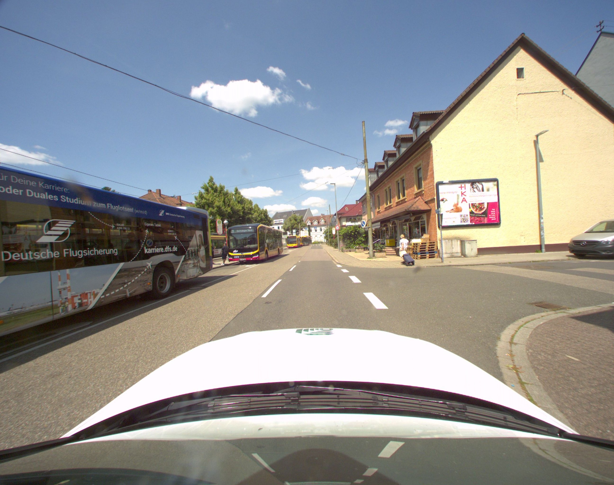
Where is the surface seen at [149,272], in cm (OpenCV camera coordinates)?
(-450, 86, 637)

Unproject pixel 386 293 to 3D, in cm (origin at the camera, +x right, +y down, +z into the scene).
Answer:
(206, 142, 627)

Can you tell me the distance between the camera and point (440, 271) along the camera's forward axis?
9.44 m

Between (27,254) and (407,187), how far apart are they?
1949 cm

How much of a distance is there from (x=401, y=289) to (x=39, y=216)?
8603 mm

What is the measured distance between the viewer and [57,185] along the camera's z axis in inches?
169

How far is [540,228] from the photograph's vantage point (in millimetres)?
14102

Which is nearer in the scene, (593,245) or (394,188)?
(593,245)

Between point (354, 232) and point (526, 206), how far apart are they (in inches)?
639

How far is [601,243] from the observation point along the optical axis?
1078cm

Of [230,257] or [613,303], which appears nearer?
[613,303]

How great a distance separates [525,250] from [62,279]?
20241mm

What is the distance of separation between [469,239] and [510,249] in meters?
2.63

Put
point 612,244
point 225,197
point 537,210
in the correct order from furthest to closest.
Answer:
point 225,197 > point 537,210 > point 612,244

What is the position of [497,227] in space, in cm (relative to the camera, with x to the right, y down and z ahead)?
(1143, -82, 1408)

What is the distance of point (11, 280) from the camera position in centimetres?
352

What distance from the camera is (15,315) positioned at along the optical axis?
11.6ft

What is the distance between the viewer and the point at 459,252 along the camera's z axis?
13.8 meters

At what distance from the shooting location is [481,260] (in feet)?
40.2

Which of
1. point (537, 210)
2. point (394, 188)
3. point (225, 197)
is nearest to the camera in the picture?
point (537, 210)

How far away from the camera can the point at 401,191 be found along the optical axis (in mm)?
20336

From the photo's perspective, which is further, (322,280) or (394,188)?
(394,188)

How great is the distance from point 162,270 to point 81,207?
2.76 metres
